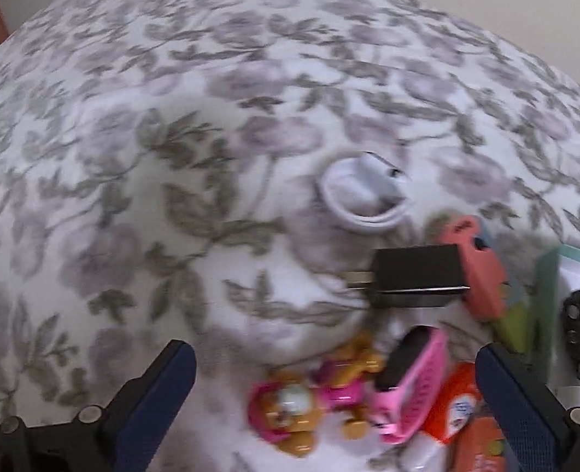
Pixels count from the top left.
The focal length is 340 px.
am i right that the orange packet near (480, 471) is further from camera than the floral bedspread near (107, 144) No
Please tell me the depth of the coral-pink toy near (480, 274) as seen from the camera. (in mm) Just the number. 185
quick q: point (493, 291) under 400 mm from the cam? Yes
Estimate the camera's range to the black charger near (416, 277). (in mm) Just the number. 167
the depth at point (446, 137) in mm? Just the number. 251
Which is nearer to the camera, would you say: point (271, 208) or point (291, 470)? point (291, 470)
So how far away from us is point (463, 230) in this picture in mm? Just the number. 197
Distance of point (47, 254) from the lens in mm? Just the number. 210
